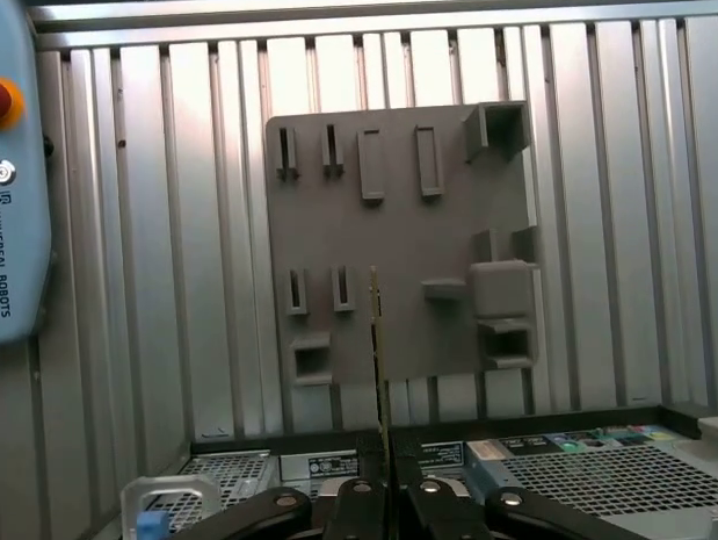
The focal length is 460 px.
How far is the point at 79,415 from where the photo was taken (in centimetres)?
35.9

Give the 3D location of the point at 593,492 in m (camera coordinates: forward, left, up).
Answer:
(0.259, -0.134, -0.128)

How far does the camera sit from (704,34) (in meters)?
0.40

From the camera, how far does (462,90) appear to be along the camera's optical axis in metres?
0.38

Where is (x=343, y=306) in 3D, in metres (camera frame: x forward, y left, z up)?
(0.343, 0.011, -0.027)

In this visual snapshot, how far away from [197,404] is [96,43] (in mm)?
303

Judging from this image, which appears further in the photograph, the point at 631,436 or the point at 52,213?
the point at 52,213

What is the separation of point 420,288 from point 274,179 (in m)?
0.15

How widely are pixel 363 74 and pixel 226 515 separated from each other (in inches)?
14.23

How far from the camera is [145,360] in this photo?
36.3 centimetres

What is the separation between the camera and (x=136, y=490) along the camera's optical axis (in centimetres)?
22.9

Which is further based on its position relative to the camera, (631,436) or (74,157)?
(74,157)

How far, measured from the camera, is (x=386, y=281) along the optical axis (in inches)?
14.47

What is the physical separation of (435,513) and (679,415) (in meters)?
0.34

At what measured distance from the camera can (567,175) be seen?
38.5 cm

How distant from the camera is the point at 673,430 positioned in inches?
13.52

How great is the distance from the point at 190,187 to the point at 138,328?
0.394 ft

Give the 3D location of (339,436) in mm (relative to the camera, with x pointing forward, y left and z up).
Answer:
(354, 15, -129)

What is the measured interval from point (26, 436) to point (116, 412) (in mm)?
72

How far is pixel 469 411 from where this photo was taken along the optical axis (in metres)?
0.37
